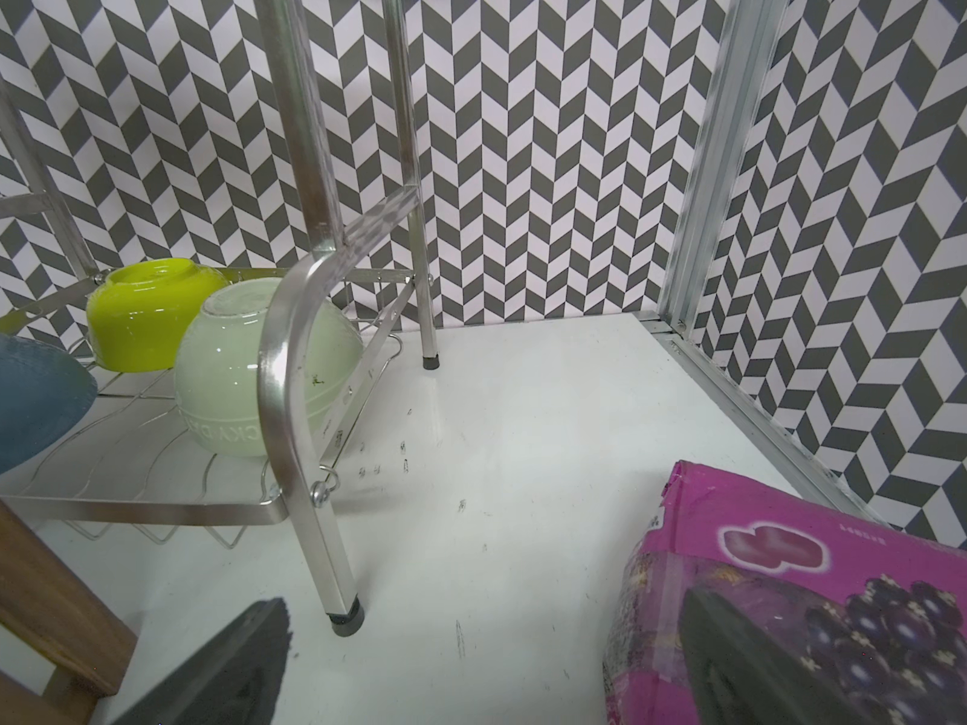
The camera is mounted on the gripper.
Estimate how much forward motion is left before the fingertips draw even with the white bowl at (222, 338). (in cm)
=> About 13.1 centimetres
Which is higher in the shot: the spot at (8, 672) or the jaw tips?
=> The jaw tips
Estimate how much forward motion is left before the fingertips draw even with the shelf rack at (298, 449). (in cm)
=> About 5.7 centimetres
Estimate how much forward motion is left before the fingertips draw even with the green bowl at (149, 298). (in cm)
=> About 21.6 centimetres
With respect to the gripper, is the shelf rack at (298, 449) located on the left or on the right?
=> Left
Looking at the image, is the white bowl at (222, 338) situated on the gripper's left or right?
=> Left
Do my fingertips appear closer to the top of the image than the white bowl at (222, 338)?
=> No
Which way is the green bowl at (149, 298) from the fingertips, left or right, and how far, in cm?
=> 21.8 centimetres left
